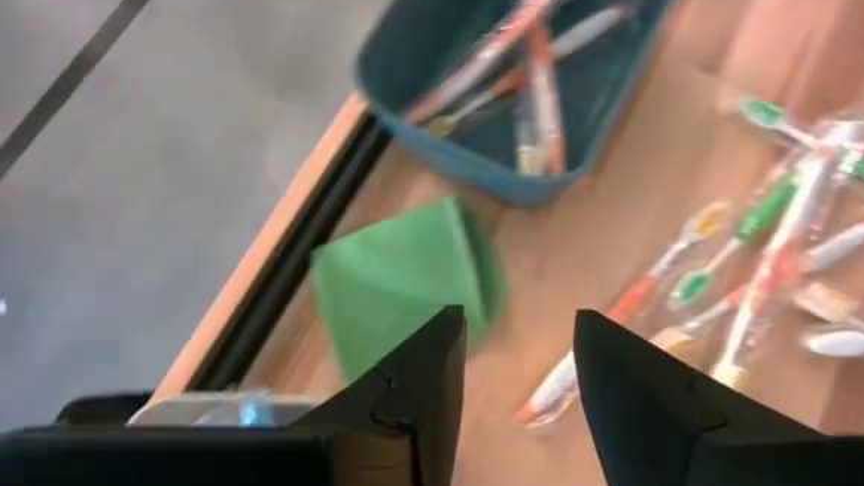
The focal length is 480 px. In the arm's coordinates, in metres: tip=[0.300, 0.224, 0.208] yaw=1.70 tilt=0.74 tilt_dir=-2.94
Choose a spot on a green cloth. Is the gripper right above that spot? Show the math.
Green cloth: at (398, 281)
Where the gripper would land: (522, 407)
Gap right in the picture ≈ -0.072 m
Gap up in the picture ≈ 0.073 m
Picture right, in the arm's axes = (cos(yaw), sin(yaw)) = (cos(1.70), sin(1.70)) = (-0.129, 0.992)
Picture up, in the arm's axes = (-sin(yaw), cos(yaw)) = (-0.992, -0.129)
Move = gap right × picture right + gap up × picture up = -0.072 × (-0.129, 0.992) + 0.073 × (-0.992, -0.129) = (-0.063, -0.081) m
Target = tip + move = (0.300, 0.224) + (-0.063, -0.081) = (0.237, 0.143) m
Distance to move = √((-0.063)² + (-0.081)²) = 0.103 m
Lined up (within 0.02 m)? 0.103 ≥ 0.02, so no
